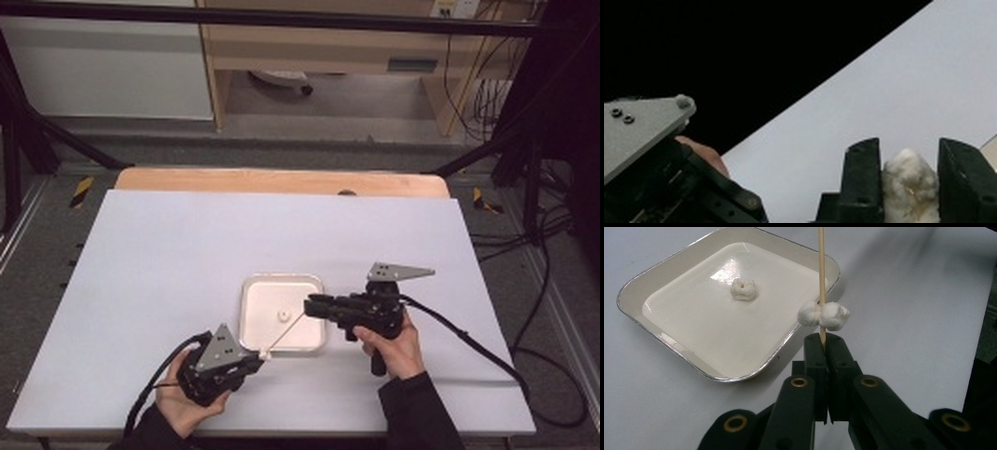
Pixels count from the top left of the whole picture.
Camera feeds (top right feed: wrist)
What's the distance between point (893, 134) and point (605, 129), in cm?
Estimated: 23.9 centimetres.
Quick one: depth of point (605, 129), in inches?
The camera is 7.5 inches from point (605, 129).
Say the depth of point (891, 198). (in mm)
93 millimetres.
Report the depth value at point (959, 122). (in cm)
The camera is 31.2 centimetres from point (959, 122).
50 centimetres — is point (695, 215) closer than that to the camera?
Yes
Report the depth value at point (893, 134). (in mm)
That's 358 millimetres.
